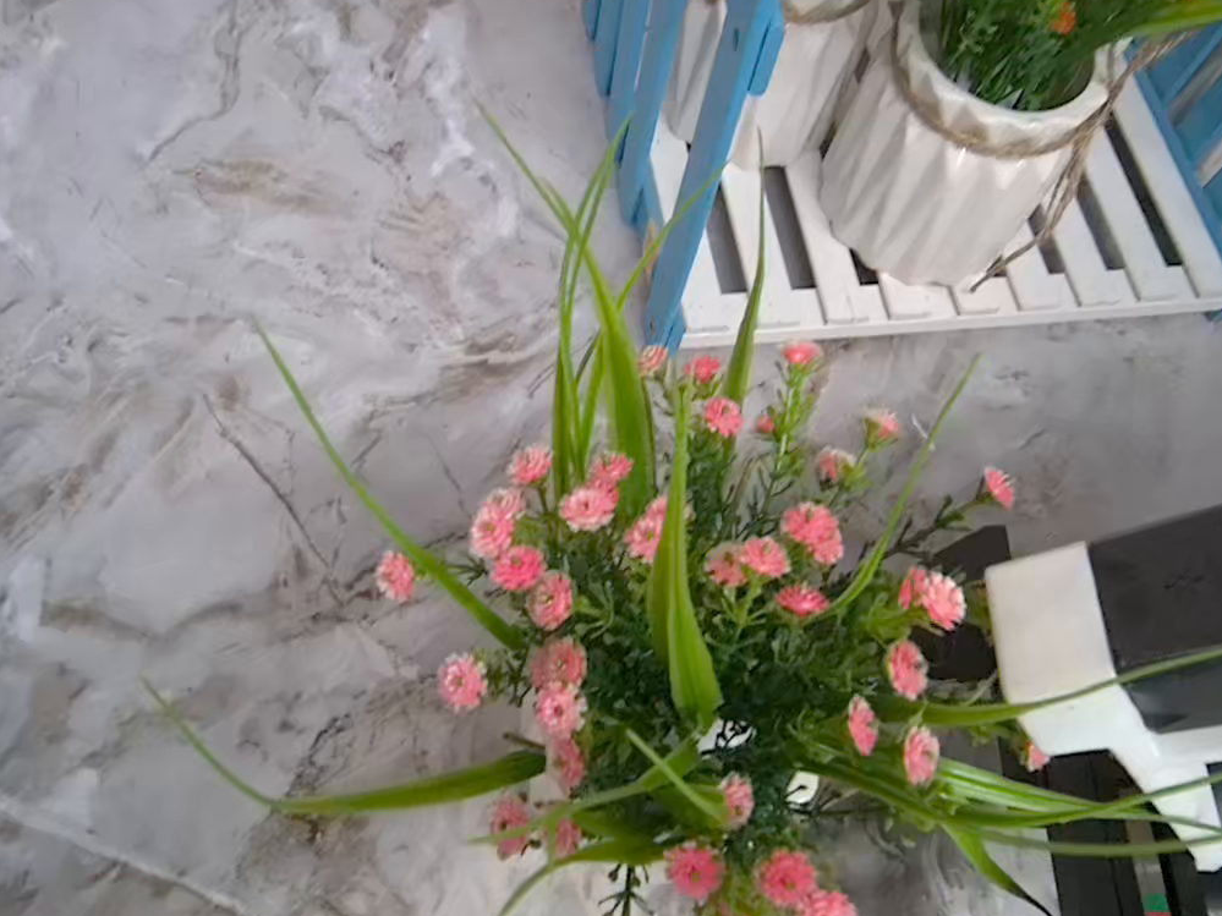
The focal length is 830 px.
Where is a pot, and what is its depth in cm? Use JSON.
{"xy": [935, 196], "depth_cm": 31.9}
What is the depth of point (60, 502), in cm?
30.6
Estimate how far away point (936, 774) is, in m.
0.201
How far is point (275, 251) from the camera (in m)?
0.354
